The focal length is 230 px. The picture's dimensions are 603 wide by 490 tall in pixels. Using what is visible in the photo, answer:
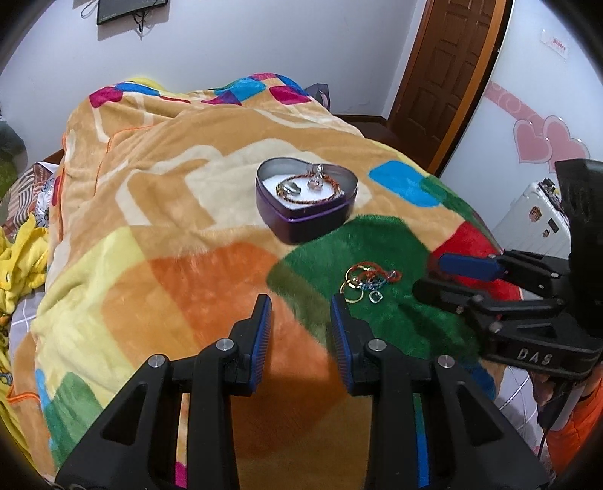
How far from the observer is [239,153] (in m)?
0.27

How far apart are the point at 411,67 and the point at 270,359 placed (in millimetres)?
2293

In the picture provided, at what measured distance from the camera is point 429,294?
12.9 centimetres

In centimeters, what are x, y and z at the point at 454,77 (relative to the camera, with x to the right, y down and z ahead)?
(116.9, -127.2, 113.9)

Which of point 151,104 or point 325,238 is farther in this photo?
point 151,104

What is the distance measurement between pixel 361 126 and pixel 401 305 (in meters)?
2.08

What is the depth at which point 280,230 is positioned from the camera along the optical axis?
193mm

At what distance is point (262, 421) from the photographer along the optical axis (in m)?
0.09

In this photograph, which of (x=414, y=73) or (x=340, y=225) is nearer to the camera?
(x=340, y=225)

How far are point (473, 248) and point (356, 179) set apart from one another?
0.16m

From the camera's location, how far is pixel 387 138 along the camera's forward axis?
180.9 cm

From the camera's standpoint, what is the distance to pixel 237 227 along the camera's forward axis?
19.7cm

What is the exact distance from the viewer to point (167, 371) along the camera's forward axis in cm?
6.2

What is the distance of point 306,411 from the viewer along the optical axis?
10.0cm

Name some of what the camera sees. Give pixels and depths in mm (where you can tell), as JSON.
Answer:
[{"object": "tin", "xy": [306, 211], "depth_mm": 182}, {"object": "braided bracelet", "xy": [313, 190]}, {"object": "blanket", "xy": [211, 264], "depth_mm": 170}]

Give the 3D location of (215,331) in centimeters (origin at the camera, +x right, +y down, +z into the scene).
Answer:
(-4.7, 4.7, 11.2)

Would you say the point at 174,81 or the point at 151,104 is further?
the point at 174,81

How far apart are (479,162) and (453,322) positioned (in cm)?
112.7
